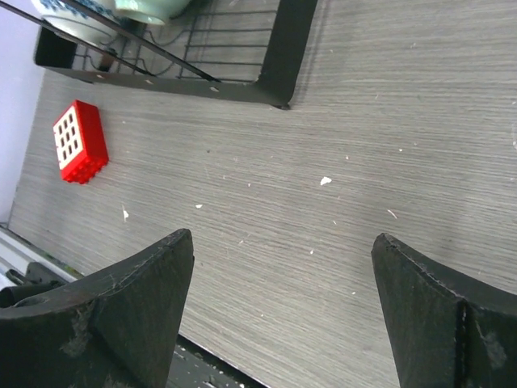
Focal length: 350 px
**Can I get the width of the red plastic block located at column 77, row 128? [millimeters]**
That'd be about 69 millimeters.

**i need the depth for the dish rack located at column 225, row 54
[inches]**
Close to 15.0 inches.

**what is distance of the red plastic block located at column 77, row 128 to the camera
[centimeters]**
It's roughly 46.6 centimeters from the lens.

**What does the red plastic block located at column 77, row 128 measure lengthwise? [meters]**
About 0.106 meters.

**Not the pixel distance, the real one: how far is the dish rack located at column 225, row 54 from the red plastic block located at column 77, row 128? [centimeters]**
Around 23.9 centimeters.

